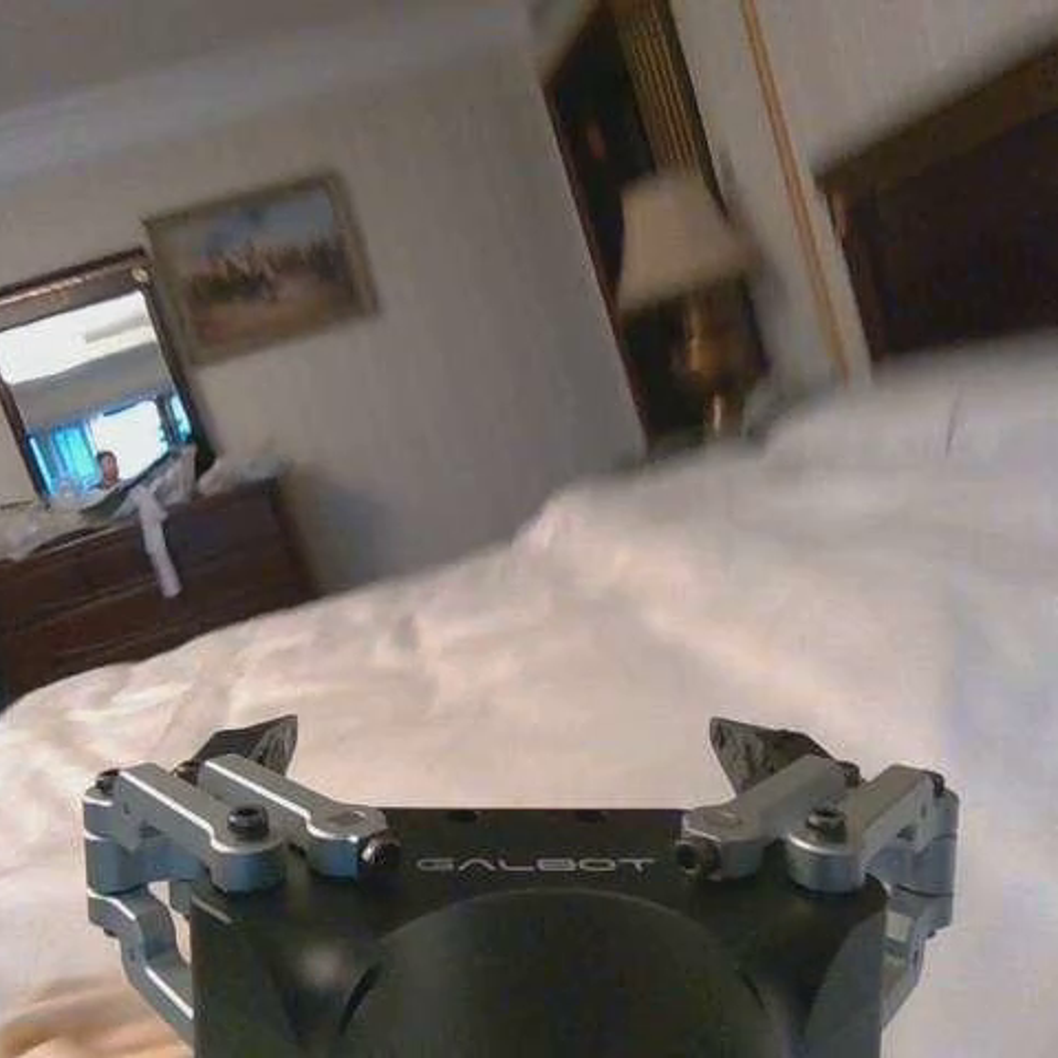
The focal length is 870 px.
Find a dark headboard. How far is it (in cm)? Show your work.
Location: (1003, 208)
Edges: (995, 76), (1041, 327)
Apparent span = sqrt((1041 - 995)^2 + (327 - 76)^2) = 255 px
Actual span: about 46.0 cm
Distance = focal length * actual span / apparent span = 870 * 46.0 / 255 = 156.9 cm
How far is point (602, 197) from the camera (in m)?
3.578
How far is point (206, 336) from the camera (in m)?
3.511
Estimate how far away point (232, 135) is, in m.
3.455
